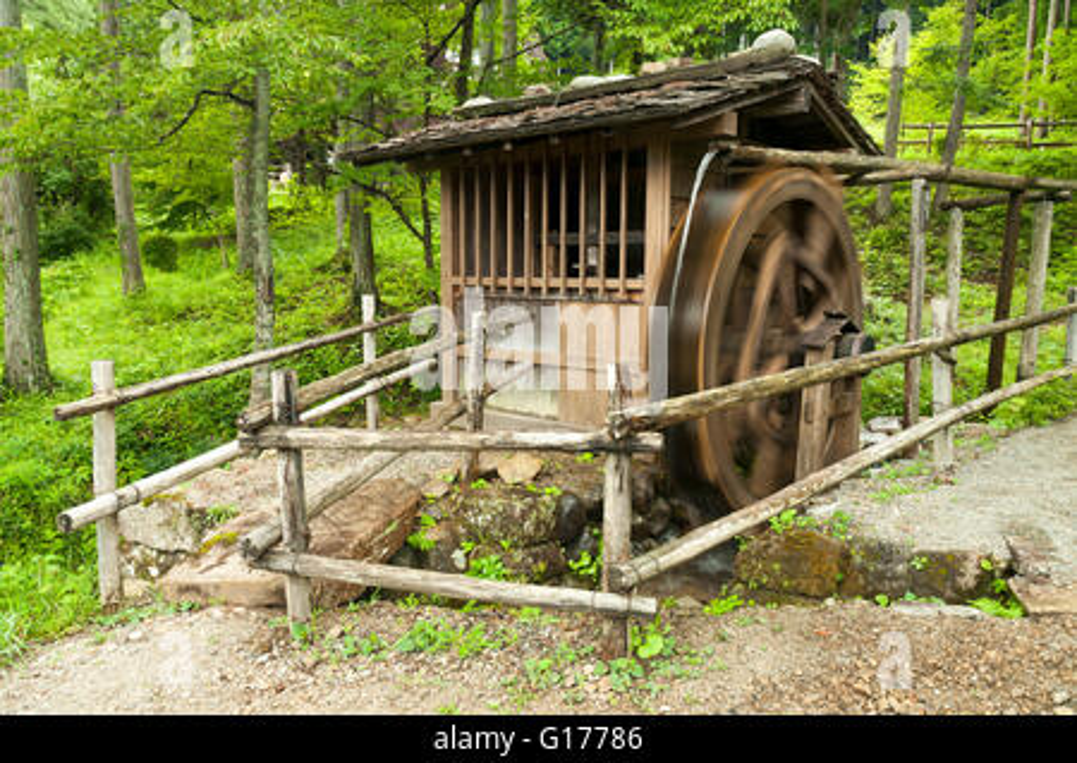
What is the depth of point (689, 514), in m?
5.566
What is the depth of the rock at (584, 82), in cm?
642.6
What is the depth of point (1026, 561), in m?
3.768
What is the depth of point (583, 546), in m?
5.195
